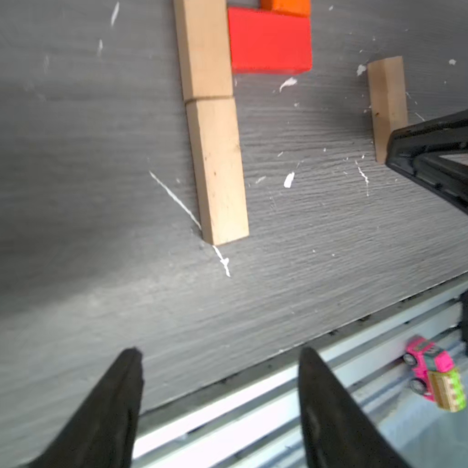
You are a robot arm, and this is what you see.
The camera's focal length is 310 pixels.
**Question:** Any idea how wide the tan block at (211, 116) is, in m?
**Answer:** Approximately 0.027 m.

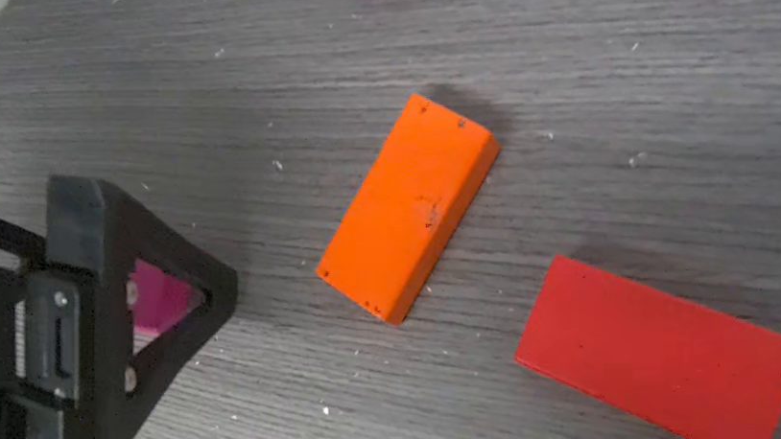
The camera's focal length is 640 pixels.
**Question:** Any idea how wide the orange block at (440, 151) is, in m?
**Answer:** Approximately 0.031 m.

